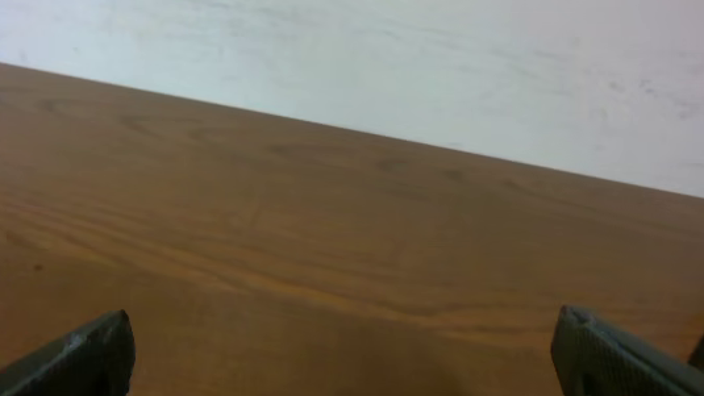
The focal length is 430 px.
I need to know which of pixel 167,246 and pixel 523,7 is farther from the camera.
pixel 523,7

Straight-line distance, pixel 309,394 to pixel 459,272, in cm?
~18.0 cm

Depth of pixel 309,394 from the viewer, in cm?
~26.5 cm

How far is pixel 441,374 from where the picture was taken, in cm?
~29.3 cm

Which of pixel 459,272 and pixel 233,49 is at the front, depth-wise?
pixel 459,272

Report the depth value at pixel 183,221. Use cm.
~37.8 cm

